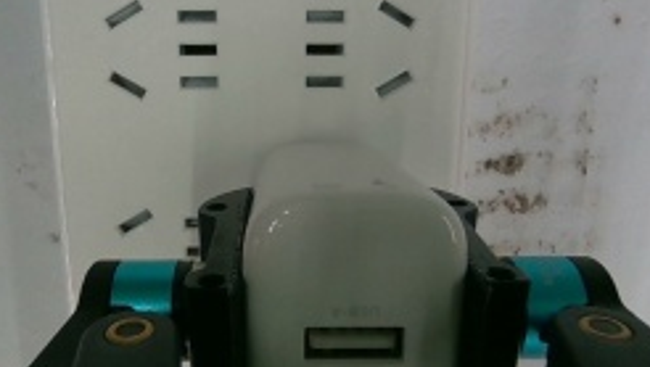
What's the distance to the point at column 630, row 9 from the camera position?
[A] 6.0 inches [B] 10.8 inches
A
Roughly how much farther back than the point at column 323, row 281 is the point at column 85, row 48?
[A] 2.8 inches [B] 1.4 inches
B
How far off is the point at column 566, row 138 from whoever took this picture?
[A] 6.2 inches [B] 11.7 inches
A
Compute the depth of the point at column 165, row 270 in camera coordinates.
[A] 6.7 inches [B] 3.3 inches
B
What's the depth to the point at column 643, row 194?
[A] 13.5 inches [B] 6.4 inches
B
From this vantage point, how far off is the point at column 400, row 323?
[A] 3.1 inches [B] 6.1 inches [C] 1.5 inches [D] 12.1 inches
A
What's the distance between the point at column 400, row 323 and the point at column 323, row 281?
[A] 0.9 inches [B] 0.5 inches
B
